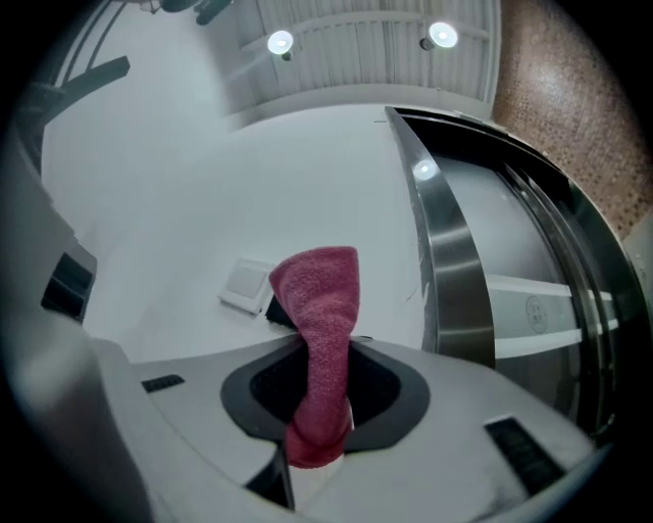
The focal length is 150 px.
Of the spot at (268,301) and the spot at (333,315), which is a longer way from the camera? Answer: the spot at (268,301)
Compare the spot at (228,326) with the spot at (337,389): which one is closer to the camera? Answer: the spot at (337,389)
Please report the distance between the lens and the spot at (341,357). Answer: 8.3cm
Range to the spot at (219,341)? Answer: 16.6cm
